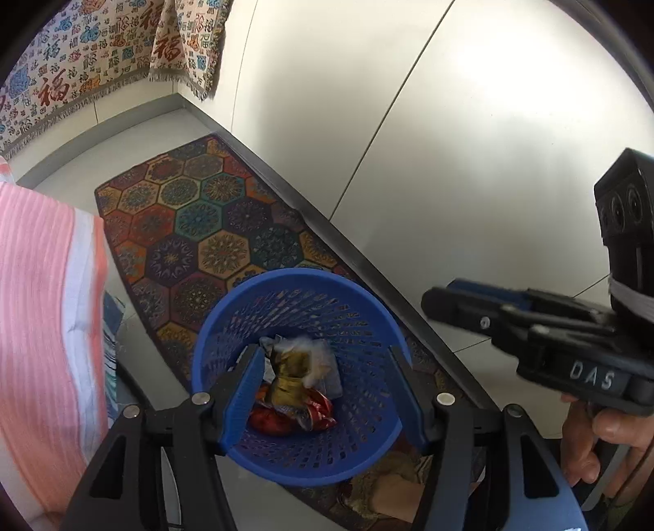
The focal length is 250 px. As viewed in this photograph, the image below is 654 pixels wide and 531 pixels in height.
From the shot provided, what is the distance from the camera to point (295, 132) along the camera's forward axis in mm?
457

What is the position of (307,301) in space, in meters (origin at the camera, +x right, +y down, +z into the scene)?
(-0.018, 0.026, 0.353)

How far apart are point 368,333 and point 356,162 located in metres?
0.296

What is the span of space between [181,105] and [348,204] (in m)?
0.879

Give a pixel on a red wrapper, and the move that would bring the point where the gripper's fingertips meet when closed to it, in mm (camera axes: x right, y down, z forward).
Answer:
[319,413], offset (-3, 187, 256)

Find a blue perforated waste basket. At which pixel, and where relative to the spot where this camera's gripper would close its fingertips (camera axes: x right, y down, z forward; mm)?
[360,302], offset (51, -10, 187)

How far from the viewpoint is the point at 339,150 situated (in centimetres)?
41.9

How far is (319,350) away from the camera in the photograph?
1.454ft

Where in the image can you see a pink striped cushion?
(44, 310)

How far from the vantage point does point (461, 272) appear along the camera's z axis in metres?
0.388

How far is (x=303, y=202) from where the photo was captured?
1.994ft

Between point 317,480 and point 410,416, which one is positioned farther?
point 317,480

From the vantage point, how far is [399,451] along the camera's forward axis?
388 millimetres

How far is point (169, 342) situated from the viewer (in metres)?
0.421

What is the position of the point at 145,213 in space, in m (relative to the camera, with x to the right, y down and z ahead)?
(-0.456, -0.181, 0.517)

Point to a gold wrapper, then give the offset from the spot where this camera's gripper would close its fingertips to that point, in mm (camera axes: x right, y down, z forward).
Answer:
(290,375), offset (-53, 126, 282)

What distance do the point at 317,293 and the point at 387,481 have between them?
351 millimetres

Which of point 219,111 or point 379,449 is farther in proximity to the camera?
point 219,111

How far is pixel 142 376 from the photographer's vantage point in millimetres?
371

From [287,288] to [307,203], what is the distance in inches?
13.83

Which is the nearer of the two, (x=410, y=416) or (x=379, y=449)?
(x=410, y=416)

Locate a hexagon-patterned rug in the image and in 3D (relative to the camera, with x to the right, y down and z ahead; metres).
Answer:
(196, 228), at (-0.304, -0.133, 0.547)
